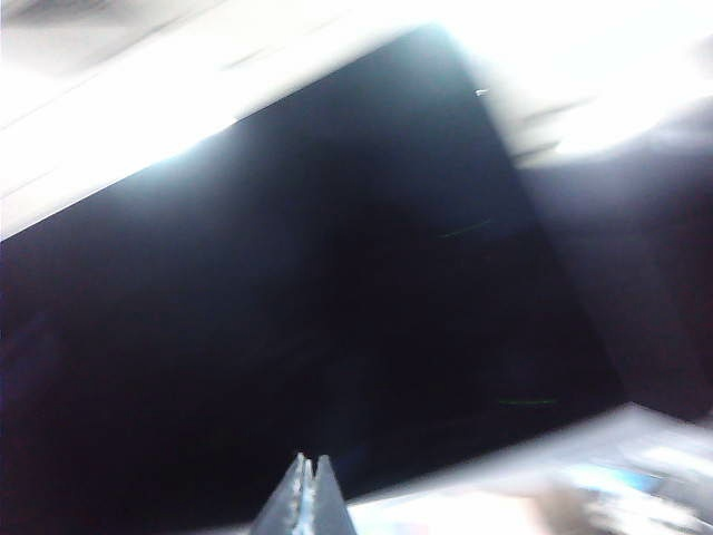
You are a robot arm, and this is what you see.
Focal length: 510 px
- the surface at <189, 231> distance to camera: 540 millimetres
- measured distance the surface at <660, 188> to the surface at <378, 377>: 305 millimetres
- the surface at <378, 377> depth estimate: 481 millimetres
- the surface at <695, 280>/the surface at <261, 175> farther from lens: the surface at <261, 175>
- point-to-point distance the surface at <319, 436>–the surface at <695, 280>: 367 millimetres
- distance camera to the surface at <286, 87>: 511 millimetres
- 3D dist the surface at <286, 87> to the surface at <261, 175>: 92 millimetres
